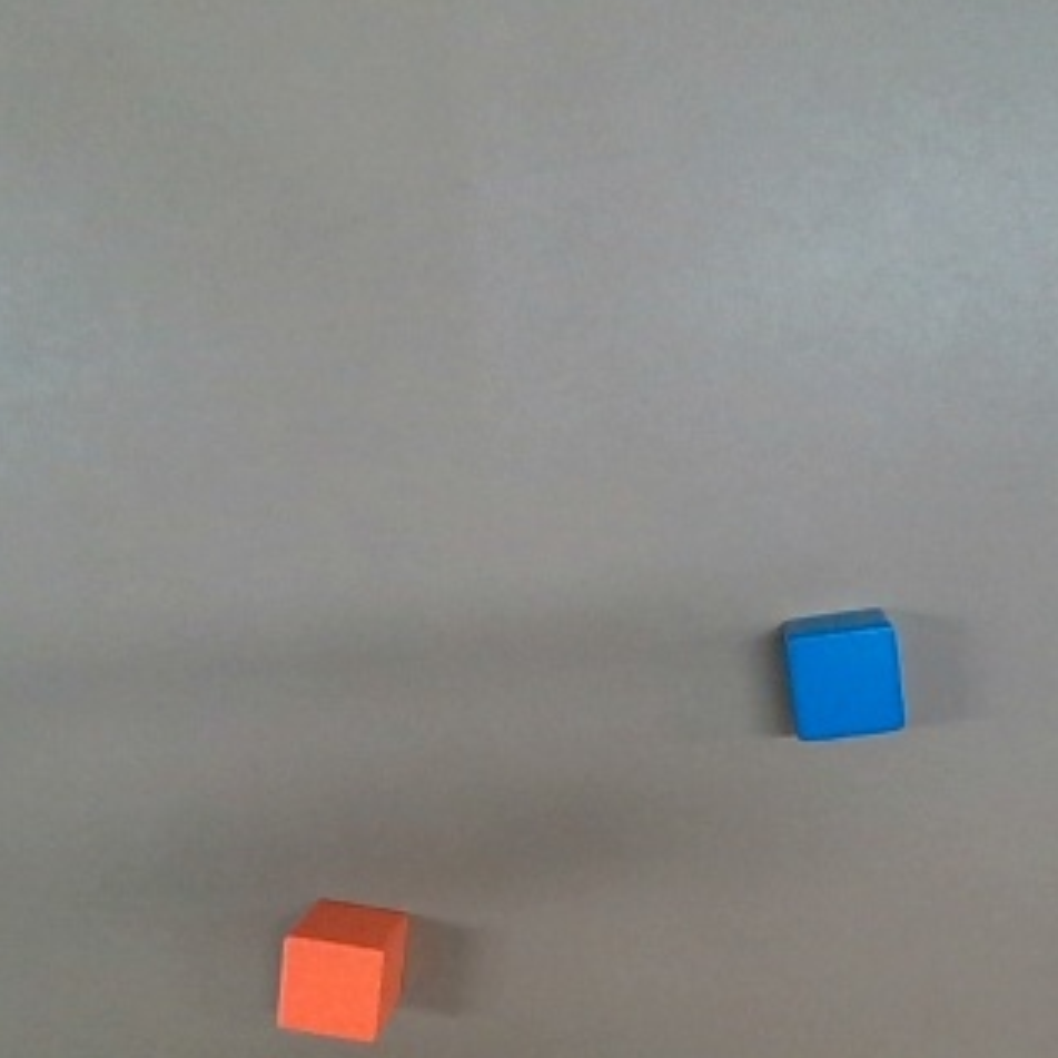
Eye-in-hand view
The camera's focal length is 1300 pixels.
1. Considering the gripper fingers open to 4 centimeters, is the red block at (345, 952) narrow enough to fit between them? (yes/no)
No
2. Could you check if the red block at (345, 952) is to the left or right of the blue block at (842, 655) in this image?
Left
3. Determine whether the red block at (345, 952) is down or up from the blue block at (842, 655) in the image.
Down
4. Would you say the blue block at (842, 655) is narrower than 3 centimeters? (yes/no)
No
